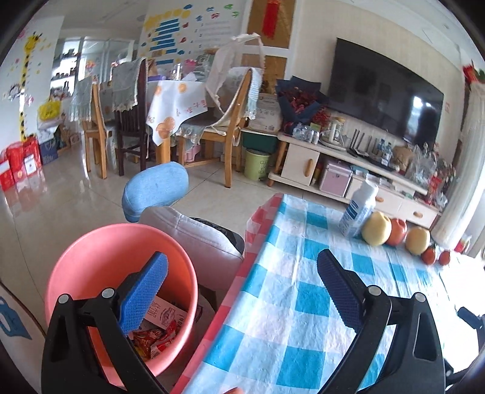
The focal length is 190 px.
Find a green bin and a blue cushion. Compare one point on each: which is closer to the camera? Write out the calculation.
Green bin: at (256, 160), depth: about 151.6 cm
Blue cushion: at (160, 185), depth: about 50.4 cm
Depths: 50.4 < 151.6
Answer: blue cushion
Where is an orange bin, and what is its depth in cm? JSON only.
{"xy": [98, 262], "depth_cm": 21.7}
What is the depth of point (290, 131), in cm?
133.5
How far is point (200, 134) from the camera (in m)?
1.24
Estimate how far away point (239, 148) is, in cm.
160.9
